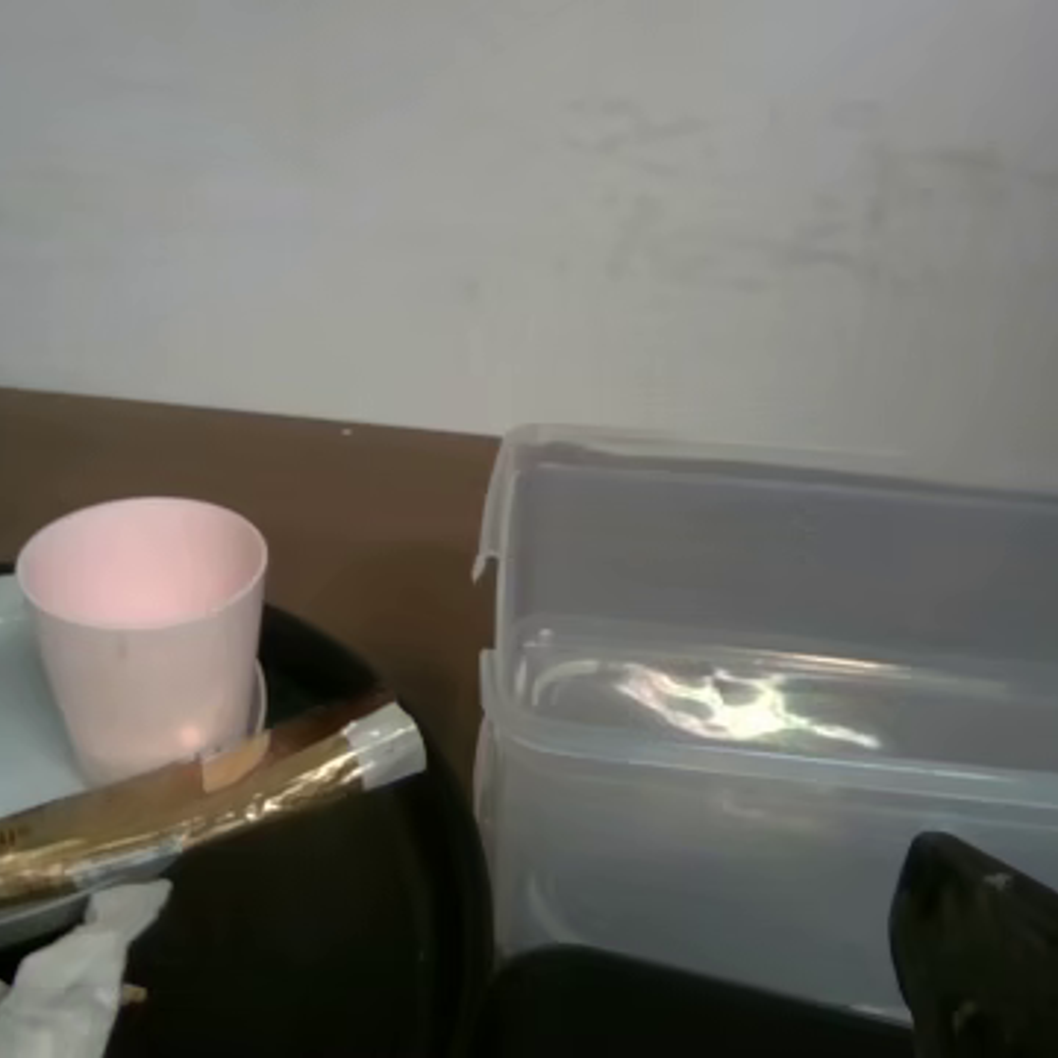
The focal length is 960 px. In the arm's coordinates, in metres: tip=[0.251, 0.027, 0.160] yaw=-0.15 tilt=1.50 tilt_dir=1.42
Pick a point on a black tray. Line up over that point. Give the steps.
Black tray: at (312, 953)
Going straight down, the gripper lands: below the picture
Gap right in the picture ≈ -0.030 m
Gap up in the picture ≈ 0.117 m
Picture right, in the arm's axes = (cos(yaw), sin(yaw)) = (cos(-0.15), sin(-0.15)) = (0.989, -0.149)
Picture up, in the arm's axes = (-sin(yaw), cos(yaw)) = (0.149, 0.989)
Move = gap right * picture right + gap up * picture up = -0.030 * (0.989, -0.149) + 0.117 * (0.149, 0.989) = (-0.012, 0.120) m
Target = tip + move = (0.251, 0.027) + (-0.012, 0.120) = (0.239, 0.147) m
Distance to move = sqrt((-0.012)^2 + 0.120^2) = 0.121 m
Lined up to begin with (within 0.02 m)? 0.121 >= 0.02, so no
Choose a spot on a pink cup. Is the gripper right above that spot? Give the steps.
Pink cup: at (142, 568)
Going straight down, the gripper lands: below the picture
Gap right in the picture ≈ -0.100 m
Gap up in the picture ≈ 0.219 m
Picture right, in the arm's axes = (cos(yaw), sin(yaw)) = (cos(-0.15), sin(-0.15)) = (0.989, -0.149)
Picture up, in the arm's axes = (-sin(yaw), cos(yaw)) = (0.149, 0.989)
Move = gap right * picture right + gap up * picture up = -0.100 * (0.989, -0.149) + 0.219 * (0.149, 0.989) = (-0.066, 0.231) m
Target = tip + move = (0.251, 0.027) + (-0.066, 0.231) = (0.185, 0.258) m
Distance to move = sqrt((-0.066)^2 + 0.231^2) = 0.240 m
Lined up (within 0.02 m)? 0.240 >= 0.02, so no
